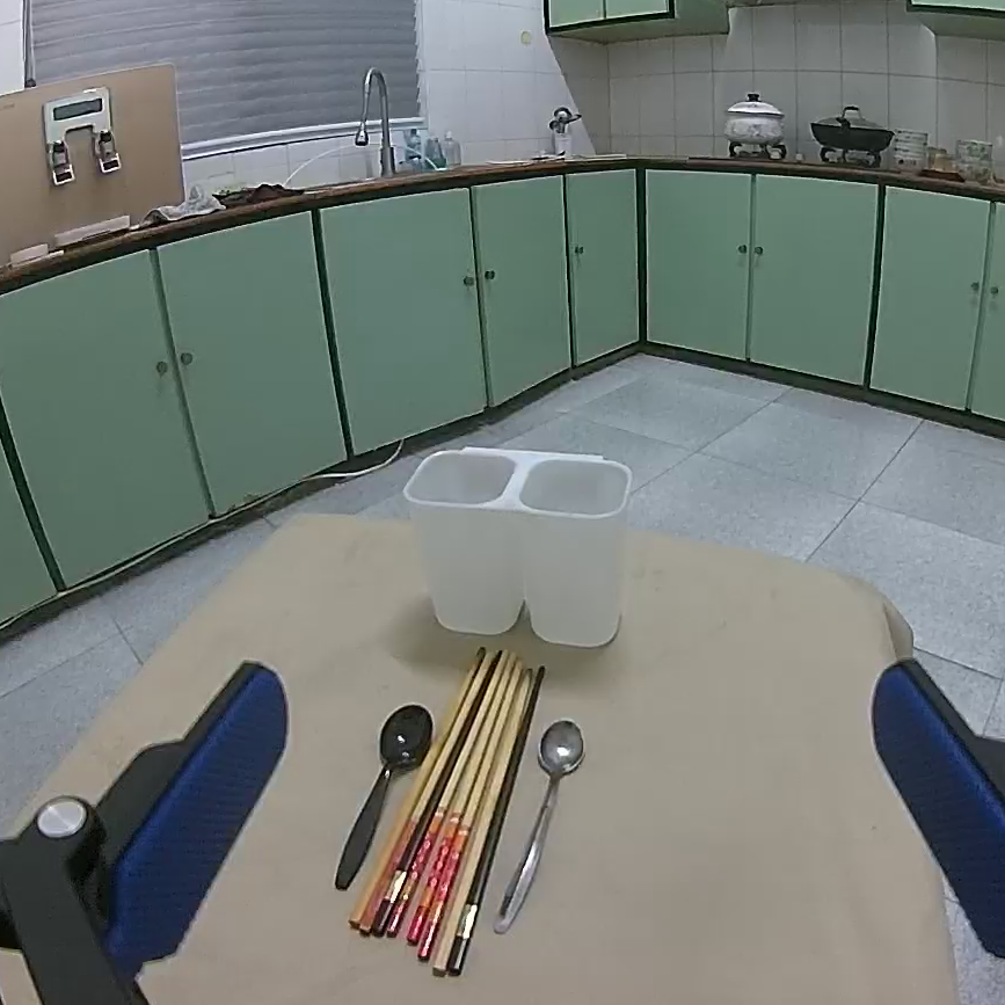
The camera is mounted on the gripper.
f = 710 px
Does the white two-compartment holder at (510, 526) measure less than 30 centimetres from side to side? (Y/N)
Y
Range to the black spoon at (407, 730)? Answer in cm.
42.7 centimetres
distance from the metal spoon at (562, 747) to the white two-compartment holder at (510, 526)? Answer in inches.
5.8 inches
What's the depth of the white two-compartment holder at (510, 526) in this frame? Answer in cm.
46.8 centimetres
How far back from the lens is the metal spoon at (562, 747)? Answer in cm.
42.1 centimetres
